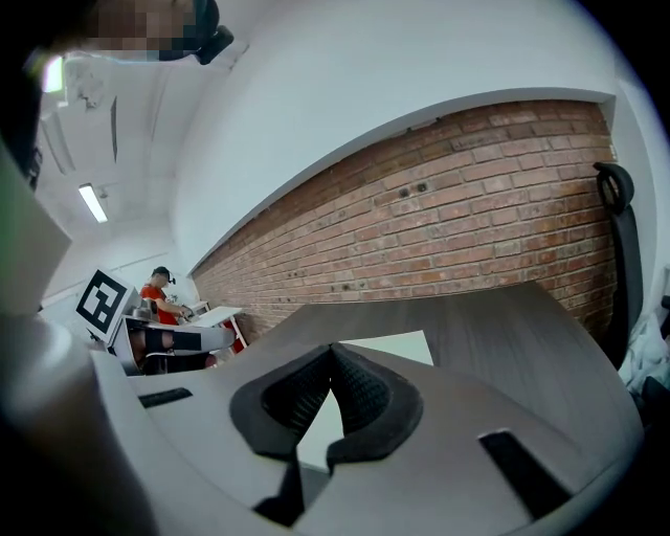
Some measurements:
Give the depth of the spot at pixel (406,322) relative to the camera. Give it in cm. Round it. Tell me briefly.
The camera is 52 cm from the spot at pixel (406,322).
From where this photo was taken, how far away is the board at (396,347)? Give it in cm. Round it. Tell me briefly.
The camera is 36 cm from the board at (396,347).
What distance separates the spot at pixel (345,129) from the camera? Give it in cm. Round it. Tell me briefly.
I'd estimate 46 cm.
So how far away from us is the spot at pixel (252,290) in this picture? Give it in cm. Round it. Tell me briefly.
138 cm from the camera.
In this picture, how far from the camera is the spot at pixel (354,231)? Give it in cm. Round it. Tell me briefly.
Roughly 72 cm.
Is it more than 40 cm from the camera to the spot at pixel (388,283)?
Yes
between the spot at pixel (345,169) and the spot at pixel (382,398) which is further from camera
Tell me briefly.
The spot at pixel (345,169) is deeper.
